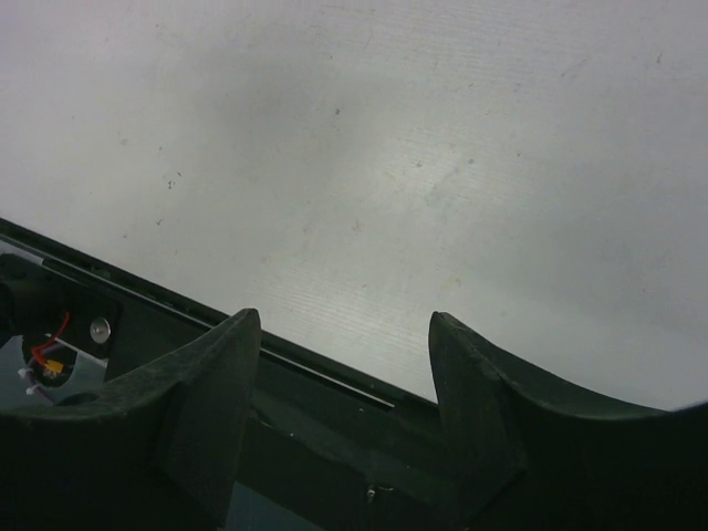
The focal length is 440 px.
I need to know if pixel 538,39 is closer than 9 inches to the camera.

No

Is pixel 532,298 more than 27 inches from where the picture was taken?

No

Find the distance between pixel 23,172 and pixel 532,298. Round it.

The distance is about 24 inches.

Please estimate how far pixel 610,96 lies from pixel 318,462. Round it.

roughly 16 inches

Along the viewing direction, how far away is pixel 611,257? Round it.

About 13 inches.

